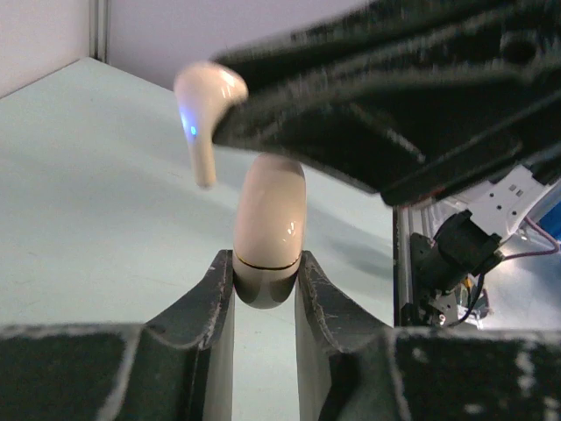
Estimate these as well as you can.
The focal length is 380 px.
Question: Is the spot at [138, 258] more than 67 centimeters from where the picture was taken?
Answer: no

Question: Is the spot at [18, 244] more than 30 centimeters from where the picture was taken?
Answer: yes

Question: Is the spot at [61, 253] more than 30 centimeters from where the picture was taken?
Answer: yes

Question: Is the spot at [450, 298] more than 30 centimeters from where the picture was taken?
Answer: yes

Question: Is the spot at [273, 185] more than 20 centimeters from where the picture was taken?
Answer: no

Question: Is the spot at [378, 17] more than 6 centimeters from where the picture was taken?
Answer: yes

